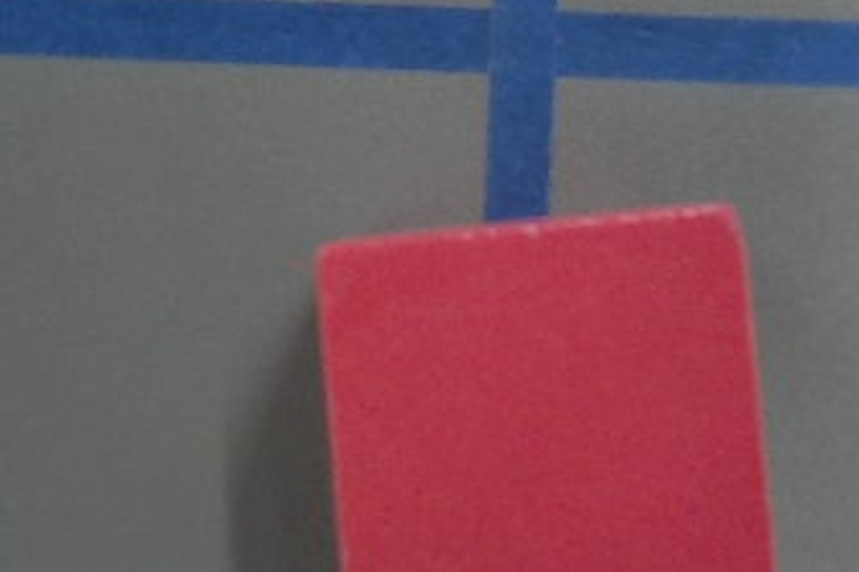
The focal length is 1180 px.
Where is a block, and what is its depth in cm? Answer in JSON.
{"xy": [542, 380], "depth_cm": 13.5}
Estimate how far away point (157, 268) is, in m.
0.185
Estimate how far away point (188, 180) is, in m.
0.184
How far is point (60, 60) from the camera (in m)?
0.185
